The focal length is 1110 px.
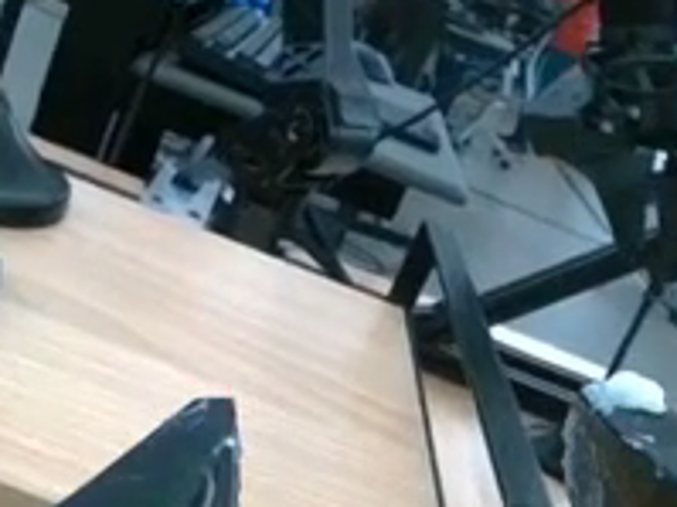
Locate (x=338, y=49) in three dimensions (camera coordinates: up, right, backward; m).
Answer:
(0.141, -0.001, -0.761)

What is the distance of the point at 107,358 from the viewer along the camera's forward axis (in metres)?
0.270

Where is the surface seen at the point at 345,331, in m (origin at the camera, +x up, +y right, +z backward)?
(-0.025, 0.002, -0.351)

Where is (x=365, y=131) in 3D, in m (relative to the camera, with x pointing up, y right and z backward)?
(0.085, 0.018, -0.770)

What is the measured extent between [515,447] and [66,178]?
0.677 feet

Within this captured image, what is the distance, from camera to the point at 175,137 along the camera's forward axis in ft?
3.593

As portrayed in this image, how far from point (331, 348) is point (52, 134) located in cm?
84.7

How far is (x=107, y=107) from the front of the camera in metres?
1.110

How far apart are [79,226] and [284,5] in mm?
450

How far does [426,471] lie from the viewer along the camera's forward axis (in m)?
0.285

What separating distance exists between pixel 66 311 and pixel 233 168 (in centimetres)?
50.6

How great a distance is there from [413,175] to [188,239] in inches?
30.17

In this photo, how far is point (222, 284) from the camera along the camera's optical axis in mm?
350

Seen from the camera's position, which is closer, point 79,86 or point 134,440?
point 134,440

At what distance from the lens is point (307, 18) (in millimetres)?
756

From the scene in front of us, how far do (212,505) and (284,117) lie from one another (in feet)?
2.260

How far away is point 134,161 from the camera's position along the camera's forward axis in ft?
3.694

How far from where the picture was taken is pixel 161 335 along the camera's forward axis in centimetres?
29.4

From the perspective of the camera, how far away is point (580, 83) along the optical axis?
661 mm
